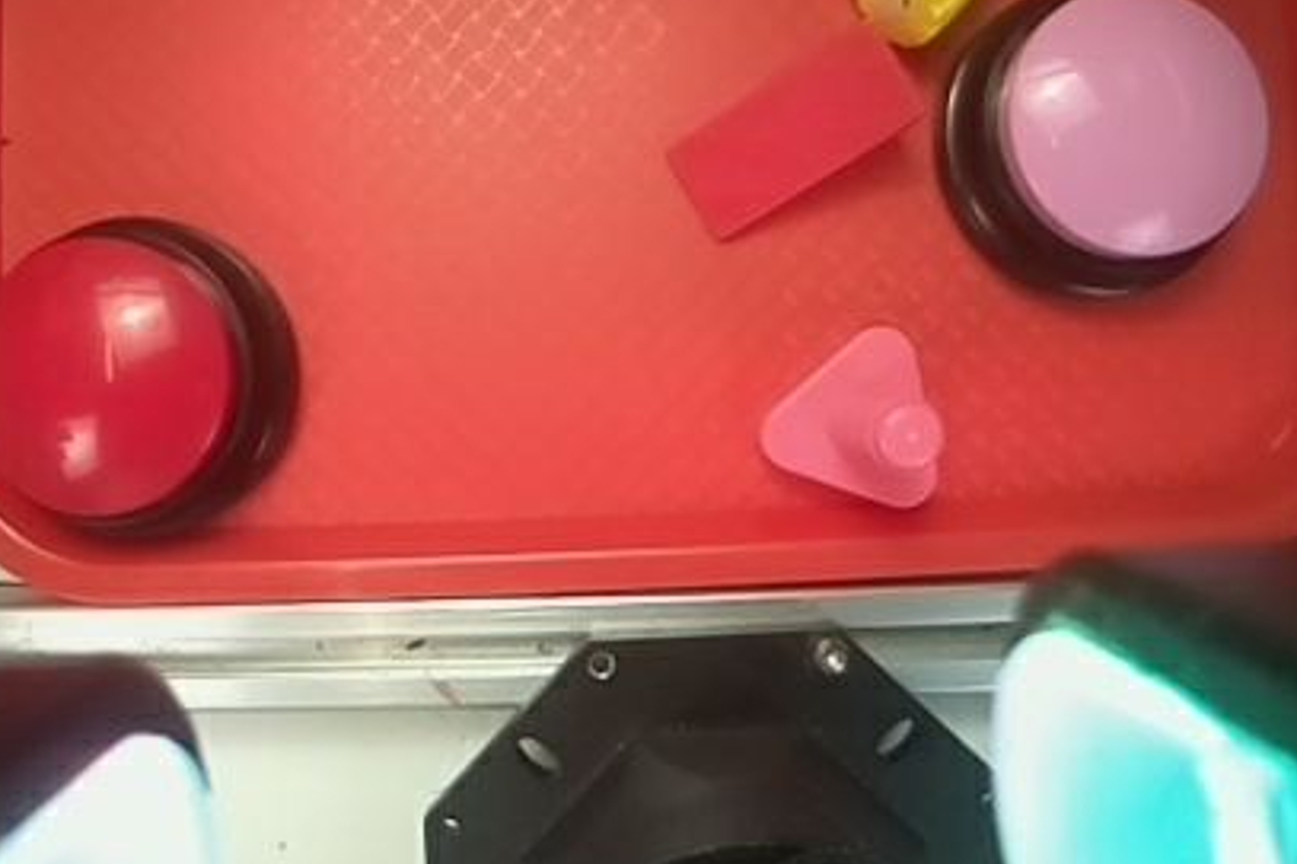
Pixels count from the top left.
After a horizontal mirror of the image, is the pink-topped button at pixel (1123, 132) found to the right or left of the large red button at pixel (119, 374)?
left
Cutting away the image from the bottom up, is the small flat red block at pixel (795, 138) gone before the large red button at pixel (119, 374)?
no
Which half, bottom or top, does the large red button at pixel (119, 374) occupy after the frame is given a three-quarter turn clockwise?
bottom
If only the right half of the picture were blacked out, would the pink-topped button at pixel (1123, 132) be mostly blacked out too?
yes
